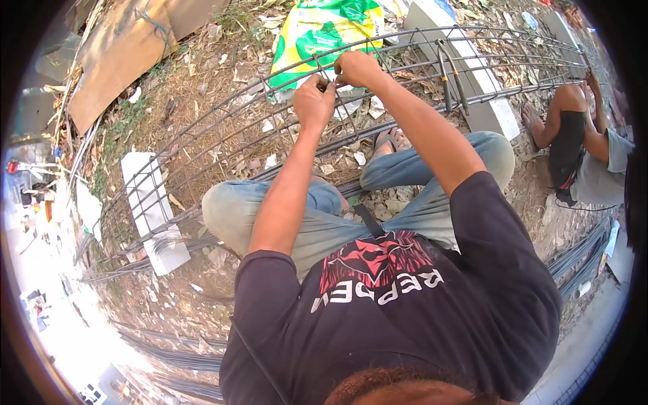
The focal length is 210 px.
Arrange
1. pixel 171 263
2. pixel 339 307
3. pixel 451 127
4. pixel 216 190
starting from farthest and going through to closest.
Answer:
1. pixel 171 263
2. pixel 216 190
3. pixel 451 127
4. pixel 339 307

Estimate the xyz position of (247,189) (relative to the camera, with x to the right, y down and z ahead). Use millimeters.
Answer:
(-147, -20, 389)

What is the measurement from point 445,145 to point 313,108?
24.3 centimetres

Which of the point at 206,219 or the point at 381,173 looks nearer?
the point at 206,219

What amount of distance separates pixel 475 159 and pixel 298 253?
37.1 centimetres

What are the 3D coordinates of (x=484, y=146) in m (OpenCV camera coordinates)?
(0.341, -0.111, 0.330)

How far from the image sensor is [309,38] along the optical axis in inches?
24.64

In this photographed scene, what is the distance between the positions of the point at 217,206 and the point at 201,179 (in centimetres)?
57.5

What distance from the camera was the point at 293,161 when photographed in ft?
1.213

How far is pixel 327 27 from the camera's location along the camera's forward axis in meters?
0.620

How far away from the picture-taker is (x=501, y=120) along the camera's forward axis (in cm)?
45.6

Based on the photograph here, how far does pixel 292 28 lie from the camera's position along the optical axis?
603 millimetres

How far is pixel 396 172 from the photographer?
1.947 ft

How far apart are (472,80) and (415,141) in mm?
457

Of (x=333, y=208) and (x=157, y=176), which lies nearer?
(x=333, y=208)

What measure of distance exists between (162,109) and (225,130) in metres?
0.447

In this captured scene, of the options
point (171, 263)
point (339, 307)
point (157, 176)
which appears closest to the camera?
point (339, 307)

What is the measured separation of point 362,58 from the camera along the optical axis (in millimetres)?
362

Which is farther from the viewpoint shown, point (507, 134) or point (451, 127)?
point (507, 134)

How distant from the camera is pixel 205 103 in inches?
28.67

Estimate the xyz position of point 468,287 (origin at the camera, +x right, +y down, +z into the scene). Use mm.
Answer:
(149, 90, 160)

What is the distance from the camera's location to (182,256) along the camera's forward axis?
0.771 m

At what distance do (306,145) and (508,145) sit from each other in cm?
43.3
